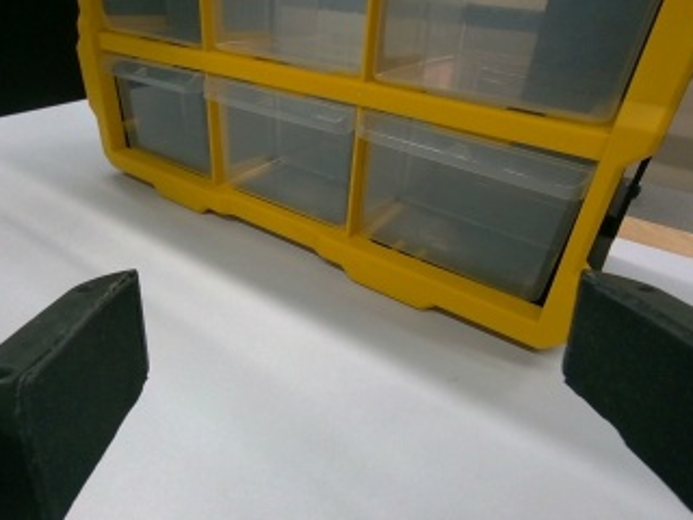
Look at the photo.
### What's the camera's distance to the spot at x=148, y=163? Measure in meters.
0.379

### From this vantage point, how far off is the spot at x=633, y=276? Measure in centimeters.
32.8

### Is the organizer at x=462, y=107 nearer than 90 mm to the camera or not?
nope

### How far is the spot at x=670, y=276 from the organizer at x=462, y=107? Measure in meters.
0.213

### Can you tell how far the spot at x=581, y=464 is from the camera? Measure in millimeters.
202

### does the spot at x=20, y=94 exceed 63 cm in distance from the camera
yep

